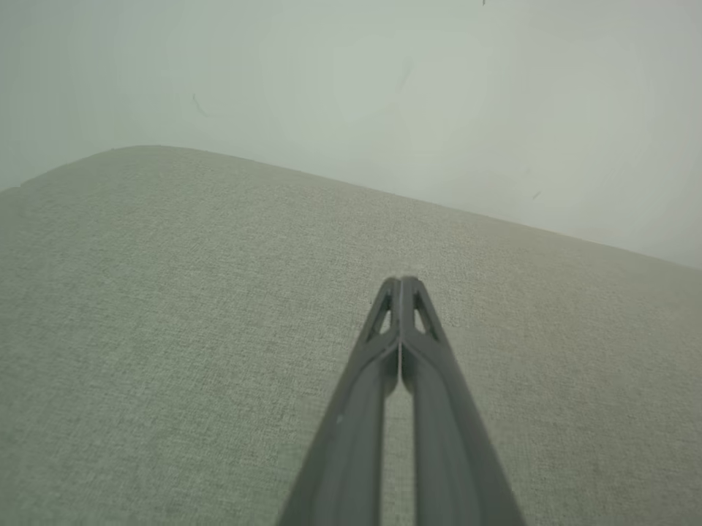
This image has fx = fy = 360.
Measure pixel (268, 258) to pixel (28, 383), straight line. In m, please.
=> Around 0.155 metres.
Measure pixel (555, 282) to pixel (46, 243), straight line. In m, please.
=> Around 0.426 metres.
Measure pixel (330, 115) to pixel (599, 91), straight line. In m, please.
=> Around 0.423 metres.
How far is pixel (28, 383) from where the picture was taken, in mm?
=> Around 191 millimetres.
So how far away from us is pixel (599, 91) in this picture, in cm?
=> Around 51.0 centimetres.
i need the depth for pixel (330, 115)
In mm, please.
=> Around 598 millimetres.
